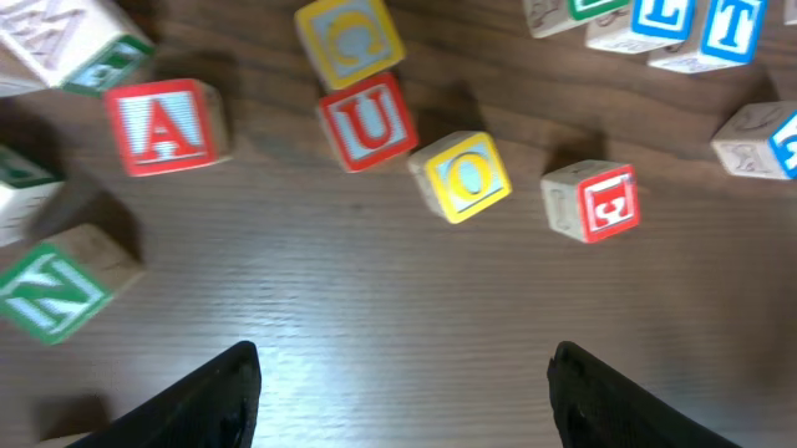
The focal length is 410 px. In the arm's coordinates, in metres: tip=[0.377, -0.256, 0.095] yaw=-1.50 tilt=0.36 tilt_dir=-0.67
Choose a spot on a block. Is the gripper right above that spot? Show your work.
Block: at (457, 169)
Where the gripper would land: (345, 255)
Error right in the picture ≈ 0.042 m
Error up in the picture ≈ 0.042 m
Picture right, in the arm's axes = (cos(yaw), sin(yaw)) = (cos(-1.50), sin(-1.50)) = (0.071, -0.997)
Picture up, in the arm's axes = (-sin(yaw), cos(yaw)) = (0.997, 0.071)
Move = error right · picture right + error up · picture up = 0.042 · (0.071, -0.997) + 0.042 · (0.997, 0.071) = (0.045, -0.039) m
Target = tip + move = (0.377, -0.256) + (0.045, -0.039) = (0.422, -0.295) m
Length of the move = √(0.045² + (-0.039)²) = 0.060 m
Lined up (within 0.02 m)? 0.060 ≥ 0.02, so no
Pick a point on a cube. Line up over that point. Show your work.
Cube: at (588, 188)
Where the gripper would land: (345, 255)
Error right in the picture ≈ 0.105 m
Error up in the picture ≈ 0.034 m
Picture right, in the arm's axes = (cos(yaw), sin(yaw)) = (cos(-1.50), sin(-1.50)) = (0.071, -0.997)
Picture up, in the arm's axes = (-sin(yaw), cos(yaw)) = (0.997, 0.071)
Move = error right · picture right + error up · picture up = 0.105 · (0.071, -0.997) + 0.034 · (0.997, 0.071) = (0.041, -0.102) m
Target = tip + move = (0.377, -0.256) + (0.041, -0.102) = (0.418, -0.358) m
Length of the move = √(0.041² + (-0.102)²) = 0.110 m
Lined up already (within 0.02 m)? 0.110 ≥ 0.02, so no
